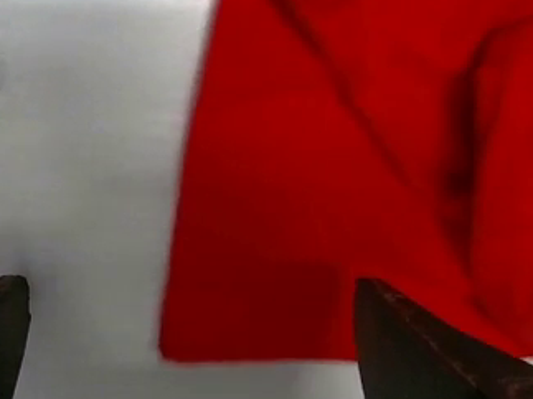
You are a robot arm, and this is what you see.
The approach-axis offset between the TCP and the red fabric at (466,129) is 3 cm.
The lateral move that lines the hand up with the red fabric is 6 cm to the right.
